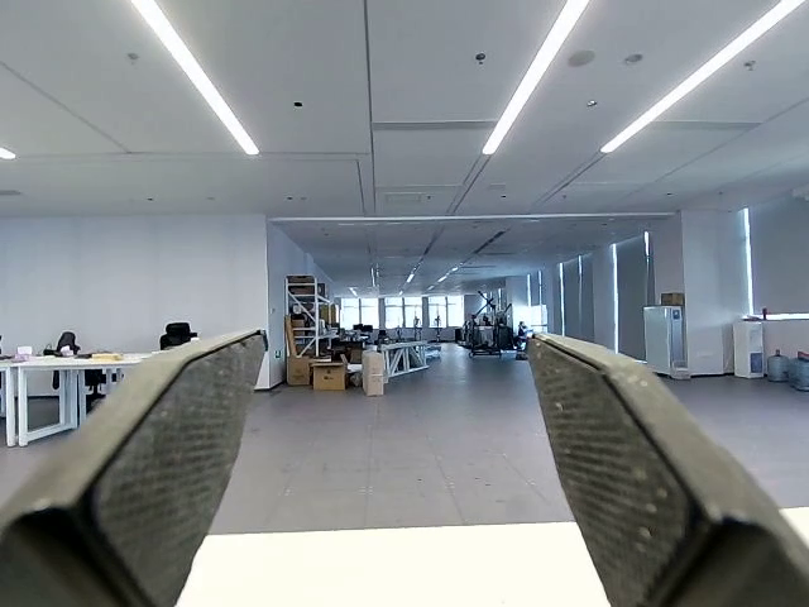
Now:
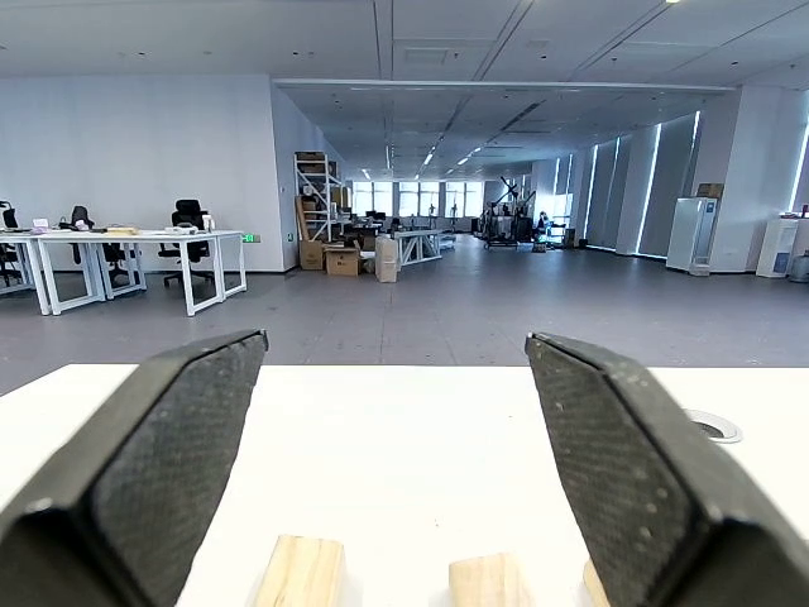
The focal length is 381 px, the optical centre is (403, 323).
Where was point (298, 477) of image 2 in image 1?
out of view
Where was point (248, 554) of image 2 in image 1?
out of view
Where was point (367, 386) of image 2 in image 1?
[341, 565]
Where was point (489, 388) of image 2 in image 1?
[477, 562]
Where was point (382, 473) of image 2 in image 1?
out of view
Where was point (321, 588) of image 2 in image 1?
out of view
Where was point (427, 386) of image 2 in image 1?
[409, 561]
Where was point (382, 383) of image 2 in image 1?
[358, 560]
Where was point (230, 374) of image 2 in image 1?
on the gripper
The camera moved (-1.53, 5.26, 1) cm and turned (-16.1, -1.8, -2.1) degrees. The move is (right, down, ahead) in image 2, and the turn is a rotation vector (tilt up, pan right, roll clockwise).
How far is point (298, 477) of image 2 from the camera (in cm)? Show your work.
Match in image 1: out of view, so can't triangulate
Depth by eye: about 28.3 cm
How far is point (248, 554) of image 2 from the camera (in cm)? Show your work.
Match in image 1: out of view, so can't triangulate
Depth by eye: about 22.1 cm
